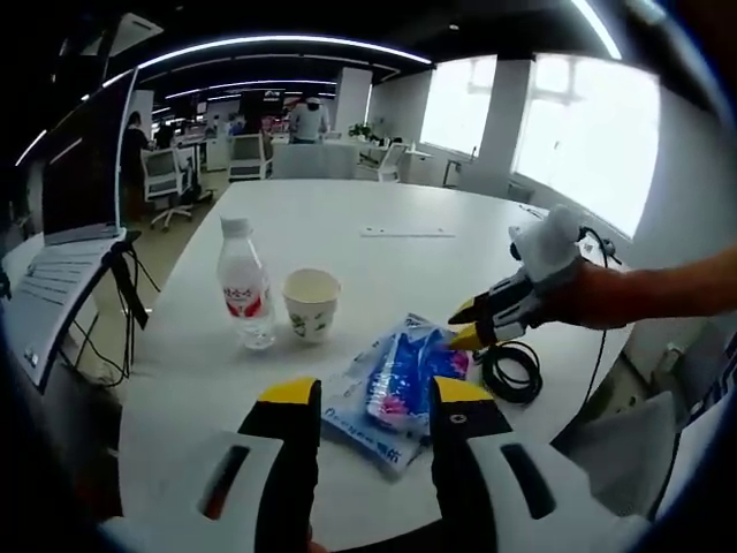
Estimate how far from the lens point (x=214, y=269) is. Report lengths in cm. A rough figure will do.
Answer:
I'd say 40 centimeters.
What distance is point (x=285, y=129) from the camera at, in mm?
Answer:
2800 millimeters.
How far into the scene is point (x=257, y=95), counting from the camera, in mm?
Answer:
It's 2238 millimeters away.
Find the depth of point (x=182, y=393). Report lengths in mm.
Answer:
Somewhere near 195 millimeters.
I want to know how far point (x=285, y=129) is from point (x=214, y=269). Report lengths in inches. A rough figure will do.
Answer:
They're about 129 inches apart.
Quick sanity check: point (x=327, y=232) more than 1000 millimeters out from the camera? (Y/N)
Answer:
N.
